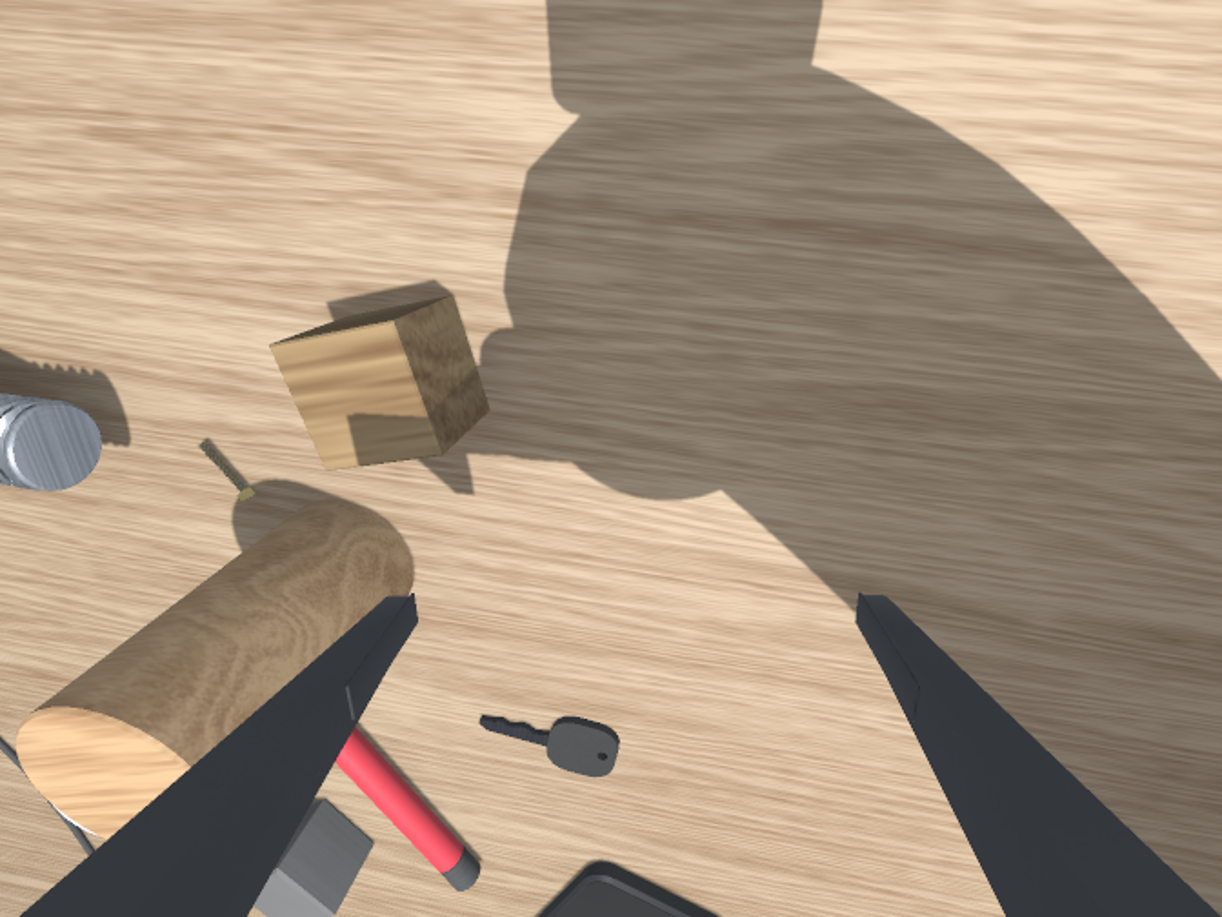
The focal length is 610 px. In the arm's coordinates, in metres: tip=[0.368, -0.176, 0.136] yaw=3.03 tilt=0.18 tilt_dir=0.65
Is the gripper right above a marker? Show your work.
Marker: at (408, 812)
Where the gripper would land: (660, 506)
Error right in the picture: about -0.100 m
Error up in the picture: about -0.141 m
Picture right, in the arm's axes = (cos(yaw), sin(yaw)) = (cos(3.03), sin(3.03)) = (-0.994, 0.111)
Picture up, in the arm's axes = (-sin(yaw), cos(yaw)) = (-0.111, -0.994)
Move = error right * picture right + error up * picture up = -0.100 * (-0.994, 0.111) + (-0.141) * (-0.111, -0.994) = (0.115, 0.129) m
New position = tip + move = (0.368, -0.176) + (0.115, 0.129) = (0.483, -0.047) m
Length of the move = sqrt(0.115^2 + 0.129^2) = 0.173 m
Lined up (within 0.02 m)? 0.173 >= 0.02, so no
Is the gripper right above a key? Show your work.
Key: at (566, 743)
Where the gripper would land: (660, 506)
Error right in the picture: about -0.034 m
Error up in the picture: about -0.099 m
Picture right, in the arm's axes = (cos(yaw), sin(yaw)) = (cos(3.03), sin(3.03)) = (-0.994, 0.111)
Picture up, in the arm's axes = (-sin(yaw), cos(yaw)) = (-0.111, -0.994)
Move = error right * picture right + error up * picture up = -0.034 * (-0.994, 0.111) + (-0.099) * (-0.111, -0.994) = (0.045, 0.095) m
New position = tip + move = (0.368, -0.176) + (0.045, 0.095) = (0.413, -0.081) m
Length of the move = sqrt(0.045^2 + 0.095^2) = 0.105 m
Lined up (within 0.02 m)? 0.105 >= 0.02, so no
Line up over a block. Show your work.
Block: at (315, 868)
Where the gripper would land: (660, 506)
Error right in the picture: about -0.138 m
Error up in the picture: about -0.165 m
Picture right, in the arm's axes = (cos(yaw), sin(yaw)) = (cos(3.03), sin(3.03)) = (-0.994, 0.111)
Picture up, in the arm's axes = (-sin(yaw), cos(yaw)) = (-0.111, -0.994)
Move = error right * picture right + error up * picture up = -0.138 * (-0.994, 0.111) + (-0.165) * (-0.111, -0.994) = (0.155, 0.149) m
New position = tip + move = (0.368, -0.176) + (0.155, 0.149) = (0.523, -0.027) m
Length of the move = sqrt(0.155^2 + 0.149^2) = 0.215 m
Lined up already (within 0.02 m)? 0.215 >= 0.02, so no
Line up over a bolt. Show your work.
Bolt: at (228, 472)
Where the gripper would land: (660, 506)
Error right in the picture: about -0.136 m
Error up in the picture: about 0.005 m
Picture right, in the arm's axes = (cos(yaw), sin(yaw)) = (cos(3.03), sin(3.03)) = (-0.994, 0.111)
Picture up, in the arm's axes = (-sin(yaw), cos(yaw)) = (-0.111, -0.994)
Move = error right * picture right + error up * picture up = -0.136 * (-0.994, 0.111) + 0.005 * (-0.111, -0.994) = (0.135, -0.020) m
New position = tip + move = (0.368, -0.176) + (0.135, -0.020) = (0.503, -0.196) m
Length of the move = sqrt(0.135^2 + (-0.020)^2) = 0.136 m
Lined up already (within 0.02 m)? 0.136 >= 0.02, so no
